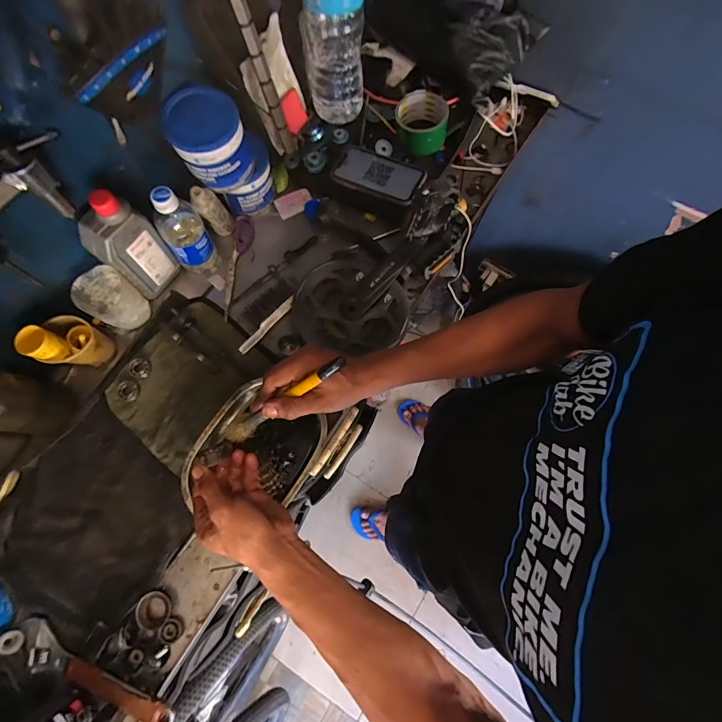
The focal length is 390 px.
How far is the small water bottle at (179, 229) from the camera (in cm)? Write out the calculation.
Edges: (153, 188), (213, 272)
Real span ≈ 15.8 cm
Apparent span = √((213 - 153)² + (272 - 188)²) = 103 px
Depth = focal length · real span / apparent span = 390 · 15.8 / 103 = 59.8 cm
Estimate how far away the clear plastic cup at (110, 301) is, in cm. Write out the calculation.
Edges: (80, 275), (141, 326)
Real span ≈ 12.1 cm
Apparent span = √((141 - 80)² + (326 - 275)²) = 80 px
Depth = focal length · real span / apparent span = 390 · 12.1 / 80 = 59.0 cm
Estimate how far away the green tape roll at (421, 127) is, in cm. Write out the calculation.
Edges: (421, 89), (421, 157)
Real span ≈ 11.4 cm
Apparent span = 157 - 89 = 68 px
Depth = focal length · real span / apparent span = 390 · 11.4 / 68 = 65.4 cm
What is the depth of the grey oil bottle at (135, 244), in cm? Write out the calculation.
Edges: (88, 196), (180, 270)
Real span ≈ 17.3 cm
Apparent span = √((180 - 88)² + (270 - 196)²) = 118 px
Depth = focal length · real span / apparent span = 390 · 17.3 / 118 = 57.2 cm
